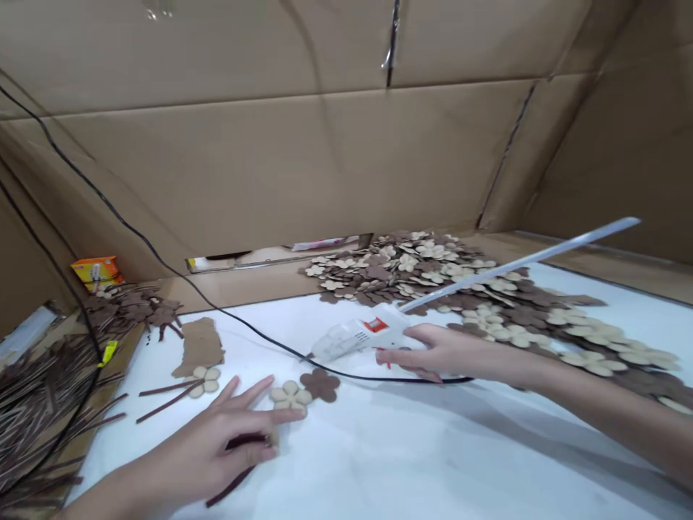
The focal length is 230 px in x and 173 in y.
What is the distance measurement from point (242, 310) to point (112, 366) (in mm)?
216

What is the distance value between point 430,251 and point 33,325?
804mm

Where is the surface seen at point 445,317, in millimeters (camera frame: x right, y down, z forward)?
(142, 122, 434)

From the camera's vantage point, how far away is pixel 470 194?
709 mm

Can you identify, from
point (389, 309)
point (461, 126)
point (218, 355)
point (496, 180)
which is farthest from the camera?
point (496, 180)

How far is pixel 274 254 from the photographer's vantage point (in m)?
0.621

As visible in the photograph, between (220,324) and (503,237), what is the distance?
83.1 cm

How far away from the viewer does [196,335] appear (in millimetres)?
317

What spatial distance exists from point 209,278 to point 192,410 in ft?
1.153

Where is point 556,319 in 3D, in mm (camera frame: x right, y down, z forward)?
(265, 107, 423)

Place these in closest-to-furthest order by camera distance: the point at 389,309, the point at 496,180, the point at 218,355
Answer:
the point at 389,309
the point at 218,355
the point at 496,180

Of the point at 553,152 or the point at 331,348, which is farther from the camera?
the point at 553,152

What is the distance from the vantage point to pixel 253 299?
0.426 meters

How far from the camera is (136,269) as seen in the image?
41.8 cm

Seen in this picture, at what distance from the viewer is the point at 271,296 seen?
43.8 centimetres

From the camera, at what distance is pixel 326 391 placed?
26.9 centimetres

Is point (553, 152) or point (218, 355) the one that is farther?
point (553, 152)

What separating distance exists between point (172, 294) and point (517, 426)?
0.543 m

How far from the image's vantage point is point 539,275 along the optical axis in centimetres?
58.3

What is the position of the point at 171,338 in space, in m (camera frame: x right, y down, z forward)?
(-0.285, 0.177, 0.309)

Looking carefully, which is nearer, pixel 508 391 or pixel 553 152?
pixel 508 391

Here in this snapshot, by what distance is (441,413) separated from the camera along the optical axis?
0.900 ft

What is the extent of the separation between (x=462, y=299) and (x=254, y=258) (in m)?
0.461
